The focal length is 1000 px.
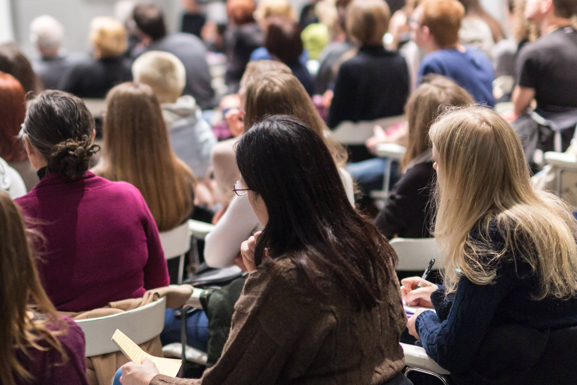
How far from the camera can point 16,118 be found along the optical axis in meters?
3.78

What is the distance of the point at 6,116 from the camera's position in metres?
3.76

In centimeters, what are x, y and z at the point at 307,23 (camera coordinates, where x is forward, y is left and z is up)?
(884, -17, 149)

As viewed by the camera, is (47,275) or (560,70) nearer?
(47,275)

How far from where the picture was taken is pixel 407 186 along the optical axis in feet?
10.6

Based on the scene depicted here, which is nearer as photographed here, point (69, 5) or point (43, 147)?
point (43, 147)

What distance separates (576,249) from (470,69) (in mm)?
2700

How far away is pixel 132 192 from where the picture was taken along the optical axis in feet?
9.03

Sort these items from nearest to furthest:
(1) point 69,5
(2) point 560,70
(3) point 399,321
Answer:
(3) point 399,321 → (2) point 560,70 → (1) point 69,5

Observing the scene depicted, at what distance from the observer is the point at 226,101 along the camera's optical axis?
18.5 ft

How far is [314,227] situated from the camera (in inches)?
79.7

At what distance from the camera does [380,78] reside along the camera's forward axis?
5.13 m

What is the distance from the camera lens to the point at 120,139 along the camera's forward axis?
3408mm

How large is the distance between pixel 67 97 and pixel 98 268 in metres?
0.49

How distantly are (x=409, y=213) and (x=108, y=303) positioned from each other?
42.1 inches

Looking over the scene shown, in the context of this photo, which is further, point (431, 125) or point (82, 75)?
point (82, 75)

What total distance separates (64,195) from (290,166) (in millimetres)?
864

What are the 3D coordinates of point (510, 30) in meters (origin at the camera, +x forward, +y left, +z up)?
(7.53, -1.64, 1.21)

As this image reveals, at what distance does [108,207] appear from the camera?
267 cm

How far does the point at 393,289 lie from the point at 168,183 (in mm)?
1511

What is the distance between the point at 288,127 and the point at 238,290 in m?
0.97

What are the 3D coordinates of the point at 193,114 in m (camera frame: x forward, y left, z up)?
(4.46, 0.43, 0.35)

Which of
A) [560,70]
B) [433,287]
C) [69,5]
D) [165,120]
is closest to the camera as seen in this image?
[433,287]
